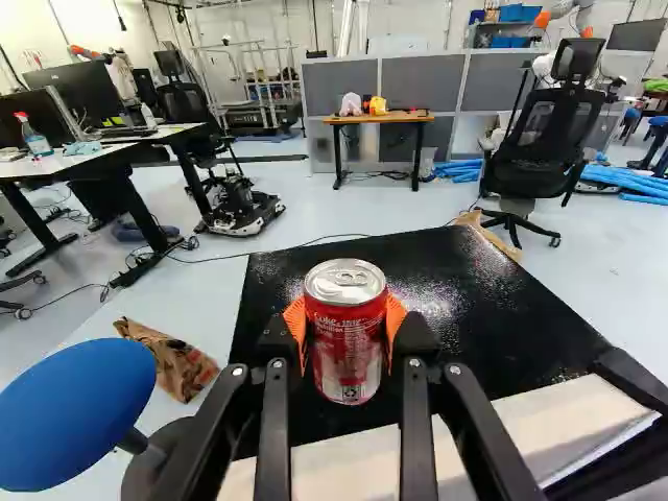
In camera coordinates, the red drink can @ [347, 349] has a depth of 17cm.
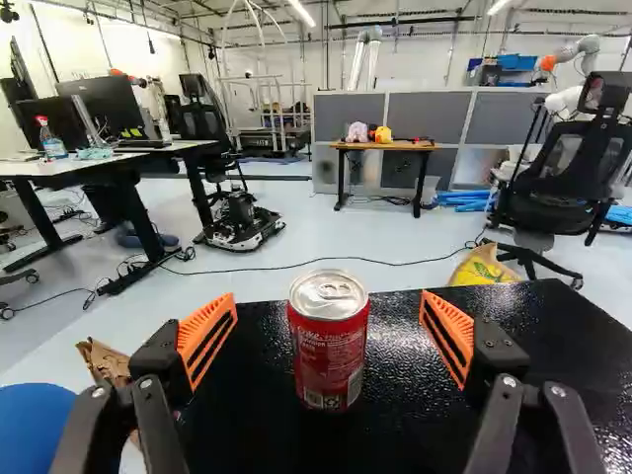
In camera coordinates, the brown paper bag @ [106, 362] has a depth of 78cm.
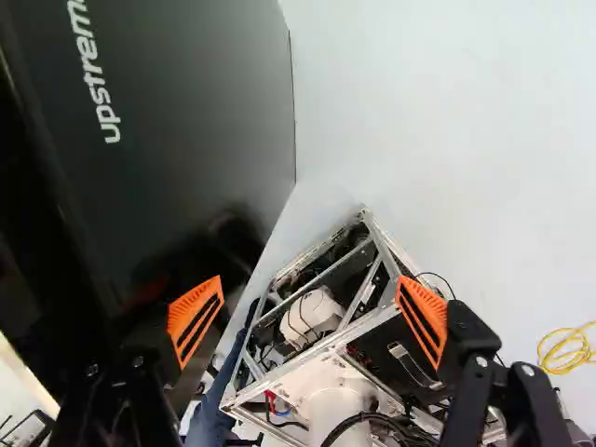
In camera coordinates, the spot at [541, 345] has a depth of 110cm.
